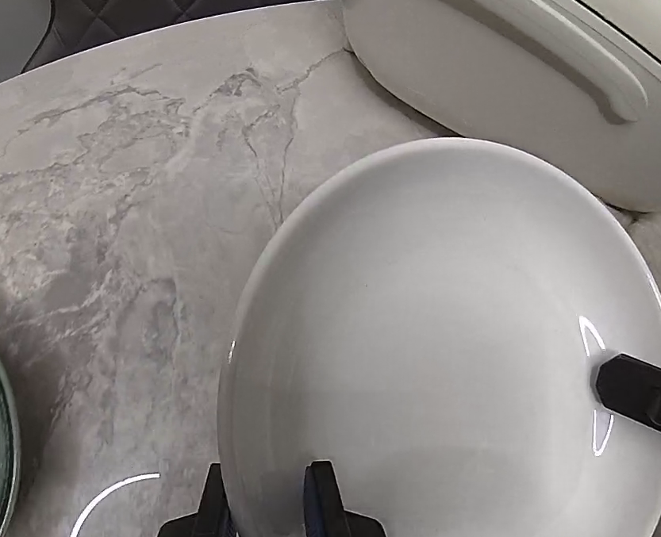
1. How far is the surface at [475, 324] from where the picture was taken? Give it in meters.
0.152
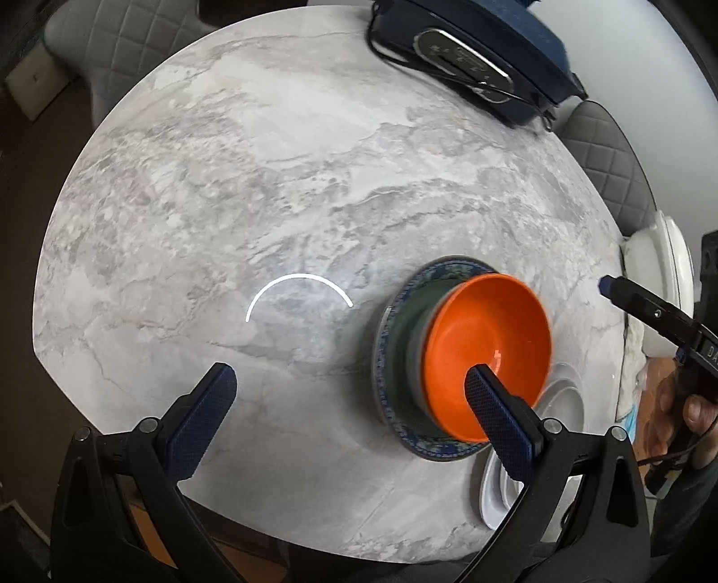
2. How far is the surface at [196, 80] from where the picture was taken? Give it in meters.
0.204
